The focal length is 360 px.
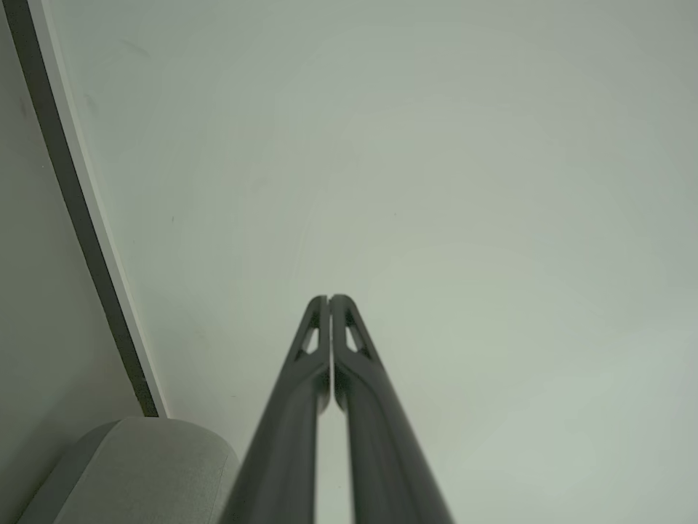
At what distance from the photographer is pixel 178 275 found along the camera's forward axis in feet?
2.233

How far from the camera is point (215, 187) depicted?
581 millimetres

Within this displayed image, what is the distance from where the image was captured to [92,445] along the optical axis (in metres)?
0.551

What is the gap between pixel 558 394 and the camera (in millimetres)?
833

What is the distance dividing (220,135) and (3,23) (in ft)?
1.060

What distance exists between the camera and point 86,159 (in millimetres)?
544

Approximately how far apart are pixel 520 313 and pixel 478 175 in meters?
0.301

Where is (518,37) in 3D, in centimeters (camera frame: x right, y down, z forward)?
(22.0, -29.3, 46.6)

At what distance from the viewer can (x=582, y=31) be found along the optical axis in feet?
1.513

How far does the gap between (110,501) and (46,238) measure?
0.421 metres

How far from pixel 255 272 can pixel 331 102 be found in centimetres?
33.8

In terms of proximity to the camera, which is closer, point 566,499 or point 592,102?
point 592,102

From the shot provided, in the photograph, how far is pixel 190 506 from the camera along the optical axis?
518mm

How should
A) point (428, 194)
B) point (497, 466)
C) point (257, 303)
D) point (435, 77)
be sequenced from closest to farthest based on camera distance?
point (435, 77), point (428, 194), point (257, 303), point (497, 466)

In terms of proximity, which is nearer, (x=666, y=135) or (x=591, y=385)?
(x=666, y=135)

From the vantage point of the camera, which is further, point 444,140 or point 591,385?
point 591,385

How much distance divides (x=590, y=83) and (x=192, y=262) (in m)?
0.699

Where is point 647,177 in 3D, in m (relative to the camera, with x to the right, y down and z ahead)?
(0.455, -0.130, 0.562)

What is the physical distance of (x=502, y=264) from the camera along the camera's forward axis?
65.6 cm

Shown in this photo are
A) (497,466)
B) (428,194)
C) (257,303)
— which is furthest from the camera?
(497,466)

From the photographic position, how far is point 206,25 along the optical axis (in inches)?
17.81

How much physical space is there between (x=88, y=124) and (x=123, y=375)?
22.07 inches

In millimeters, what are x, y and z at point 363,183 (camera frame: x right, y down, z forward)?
(22, -126, 578)
